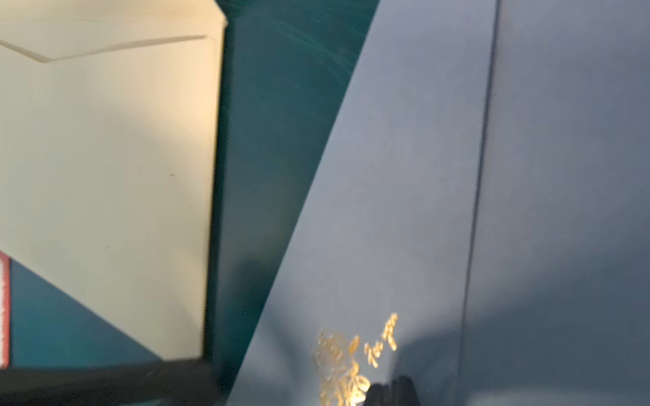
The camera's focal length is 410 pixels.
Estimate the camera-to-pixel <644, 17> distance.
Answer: Pixel <644, 17> is at a depth of 6.3 cm.
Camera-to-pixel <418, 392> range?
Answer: Measured from the camera, pixel <418, 392> is 9.8 cm away.
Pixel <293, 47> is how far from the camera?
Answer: The estimated depth of pixel <293, 47> from the camera is 11.0 cm.
